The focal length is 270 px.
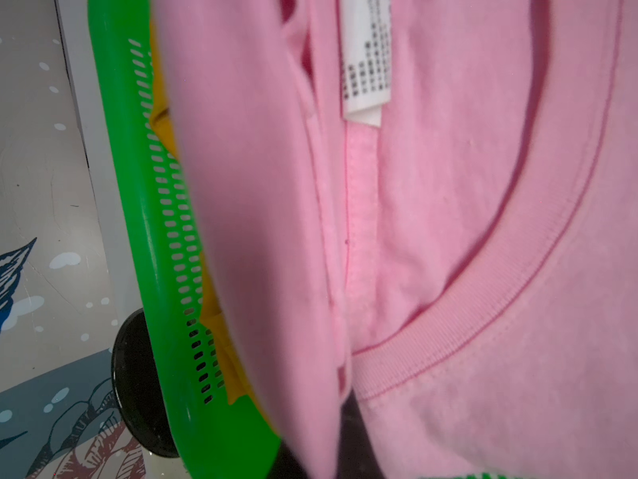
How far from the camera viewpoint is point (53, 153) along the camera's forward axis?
33.2 centimetres

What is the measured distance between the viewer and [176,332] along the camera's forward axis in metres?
0.168

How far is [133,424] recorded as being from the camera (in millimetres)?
231

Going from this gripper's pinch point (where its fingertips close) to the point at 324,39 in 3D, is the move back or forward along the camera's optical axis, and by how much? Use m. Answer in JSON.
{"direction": "back", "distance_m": 0.021}

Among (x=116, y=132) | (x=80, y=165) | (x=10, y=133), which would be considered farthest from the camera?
(x=80, y=165)

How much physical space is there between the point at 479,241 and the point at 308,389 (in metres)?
0.076

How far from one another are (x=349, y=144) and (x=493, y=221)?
2.31 inches

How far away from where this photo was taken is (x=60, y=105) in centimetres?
34.8

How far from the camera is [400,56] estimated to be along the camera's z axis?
0.086 metres

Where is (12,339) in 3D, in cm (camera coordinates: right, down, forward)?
(-30.9, 9.4, 28.2)

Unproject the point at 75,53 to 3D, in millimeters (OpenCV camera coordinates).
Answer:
(-301, -216, 339)

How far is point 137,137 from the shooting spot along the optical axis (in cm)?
16.4

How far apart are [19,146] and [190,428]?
1.171ft

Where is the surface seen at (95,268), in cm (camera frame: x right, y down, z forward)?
(-28.0, 3.4, 34.7)

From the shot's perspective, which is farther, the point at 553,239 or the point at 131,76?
the point at 131,76

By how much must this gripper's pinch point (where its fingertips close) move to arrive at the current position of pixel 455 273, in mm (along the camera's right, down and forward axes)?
(47, -37, 1)

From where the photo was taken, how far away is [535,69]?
0.296 feet

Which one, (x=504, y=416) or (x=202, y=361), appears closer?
(x=504, y=416)

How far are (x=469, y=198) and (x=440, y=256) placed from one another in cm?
2.2

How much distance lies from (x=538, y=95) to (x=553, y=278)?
0.060 m

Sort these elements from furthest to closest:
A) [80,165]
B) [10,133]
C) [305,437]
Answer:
[80,165] → [10,133] → [305,437]

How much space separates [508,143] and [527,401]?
85 millimetres

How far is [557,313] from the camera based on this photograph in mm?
91

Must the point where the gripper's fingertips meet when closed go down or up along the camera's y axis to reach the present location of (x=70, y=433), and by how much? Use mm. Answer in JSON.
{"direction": "down", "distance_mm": 150}

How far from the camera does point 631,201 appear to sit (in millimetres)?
89

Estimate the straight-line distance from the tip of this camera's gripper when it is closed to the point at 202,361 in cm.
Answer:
11.4

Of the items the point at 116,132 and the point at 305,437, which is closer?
the point at 305,437
